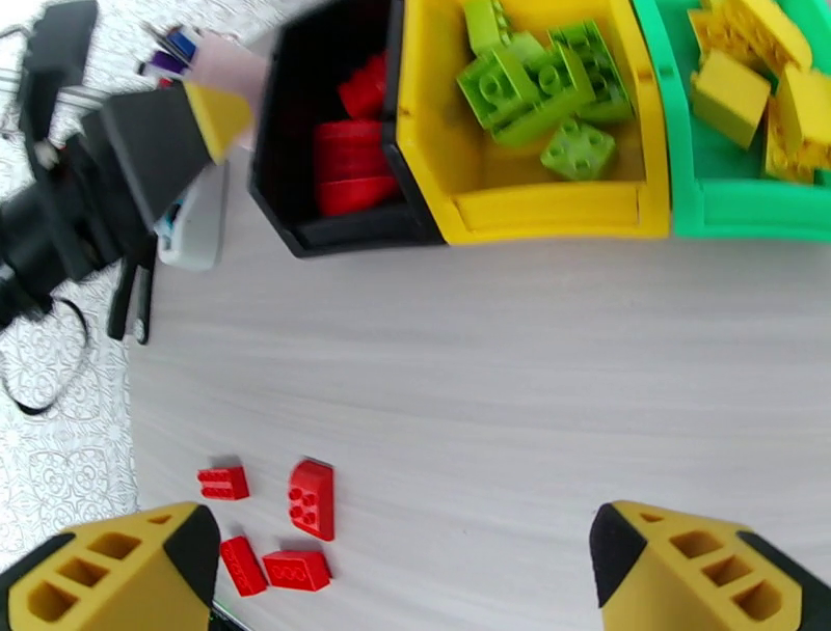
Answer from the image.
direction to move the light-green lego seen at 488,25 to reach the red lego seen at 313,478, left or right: left
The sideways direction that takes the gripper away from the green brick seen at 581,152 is left.
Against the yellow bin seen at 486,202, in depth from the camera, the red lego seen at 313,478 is farther.
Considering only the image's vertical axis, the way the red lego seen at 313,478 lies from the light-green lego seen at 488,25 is down.
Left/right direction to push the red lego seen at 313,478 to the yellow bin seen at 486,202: right.
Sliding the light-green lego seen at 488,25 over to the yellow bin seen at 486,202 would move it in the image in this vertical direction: down.
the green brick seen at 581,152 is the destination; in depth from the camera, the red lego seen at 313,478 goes closer
